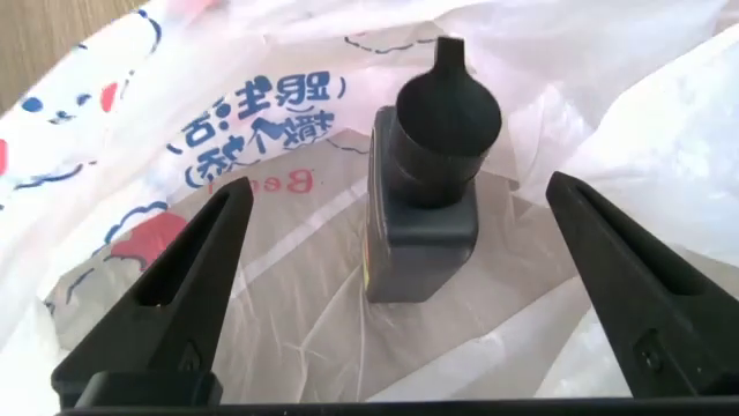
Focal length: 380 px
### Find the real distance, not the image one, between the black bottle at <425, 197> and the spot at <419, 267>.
Approx. 3.5 cm.

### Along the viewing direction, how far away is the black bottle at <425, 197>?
Approx. 12.2 cm.

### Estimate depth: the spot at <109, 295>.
Approx. 21.2 cm.

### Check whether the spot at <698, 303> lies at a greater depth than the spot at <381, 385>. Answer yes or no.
No.

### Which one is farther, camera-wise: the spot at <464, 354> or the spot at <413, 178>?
The spot at <464, 354>.

